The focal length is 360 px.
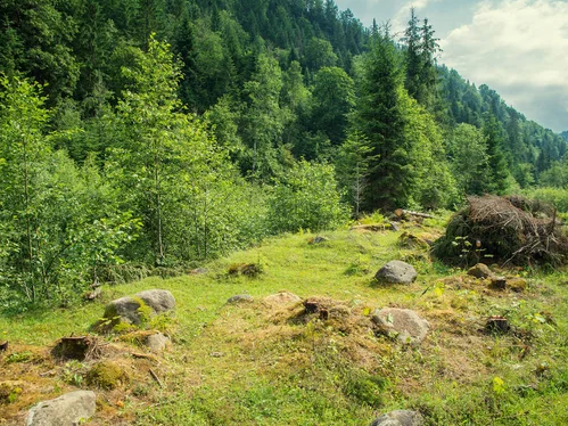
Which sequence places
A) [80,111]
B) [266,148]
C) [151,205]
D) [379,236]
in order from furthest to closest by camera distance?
1. [266,148]
2. [80,111]
3. [379,236]
4. [151,205]

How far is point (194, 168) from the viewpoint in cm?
1227

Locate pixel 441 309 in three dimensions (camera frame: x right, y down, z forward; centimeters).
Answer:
(324, 199, 758)

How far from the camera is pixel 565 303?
320 inches

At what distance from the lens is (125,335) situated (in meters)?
6.08

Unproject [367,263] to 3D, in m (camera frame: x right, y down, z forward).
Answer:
(2.83, 1.74, 12.46)

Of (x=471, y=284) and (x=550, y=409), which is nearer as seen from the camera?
(x=550, y=409)

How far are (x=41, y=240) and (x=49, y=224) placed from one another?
3.24 feet

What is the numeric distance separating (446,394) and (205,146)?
10.4m

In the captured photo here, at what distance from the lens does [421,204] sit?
3054cm

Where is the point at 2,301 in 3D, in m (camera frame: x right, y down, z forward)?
(-6.32, 1.98, 7.75)

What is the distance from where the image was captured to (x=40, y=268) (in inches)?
325

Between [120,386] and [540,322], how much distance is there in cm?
715

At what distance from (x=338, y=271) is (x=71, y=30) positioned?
117 feet

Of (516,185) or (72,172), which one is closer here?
(72,172)

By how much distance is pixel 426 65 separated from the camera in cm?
4045

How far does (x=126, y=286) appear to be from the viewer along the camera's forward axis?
31.8 feet

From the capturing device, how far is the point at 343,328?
6.38 meters

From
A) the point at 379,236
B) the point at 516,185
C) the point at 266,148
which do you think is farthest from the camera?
the point at 516,185

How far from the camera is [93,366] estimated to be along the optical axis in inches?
197

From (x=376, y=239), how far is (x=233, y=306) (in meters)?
9.01

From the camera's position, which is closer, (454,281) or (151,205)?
(454,281)

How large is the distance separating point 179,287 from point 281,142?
45.0 meters
